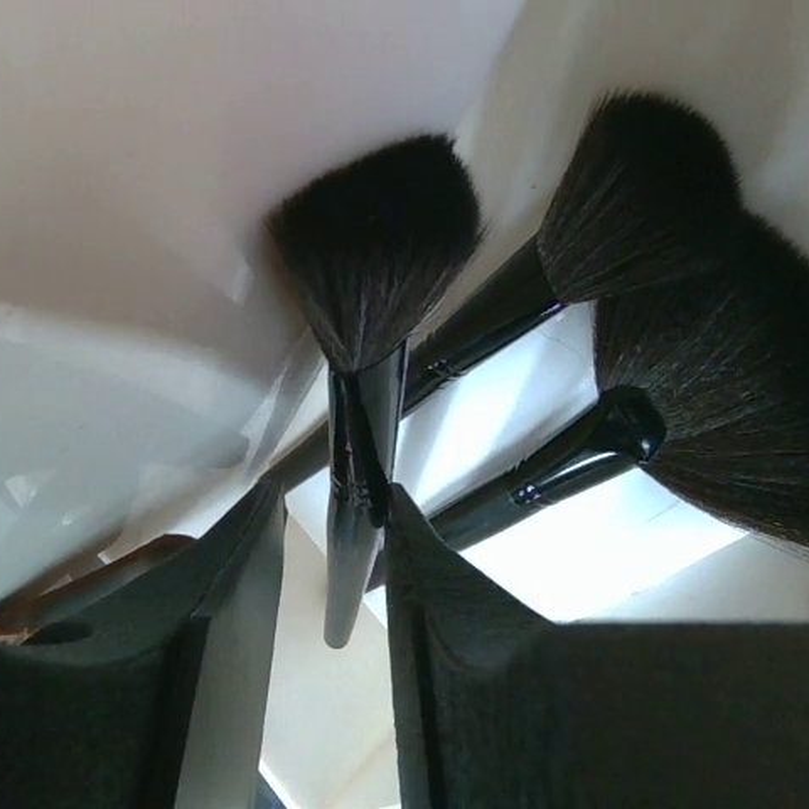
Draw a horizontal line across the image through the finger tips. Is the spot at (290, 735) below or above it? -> The spot at (290, 735) appears below the finger tips in the image.
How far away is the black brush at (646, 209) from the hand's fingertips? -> Something like 3 inches.
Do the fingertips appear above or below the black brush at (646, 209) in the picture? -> In the picture, the fingertips are below the black brush at (646, 209).
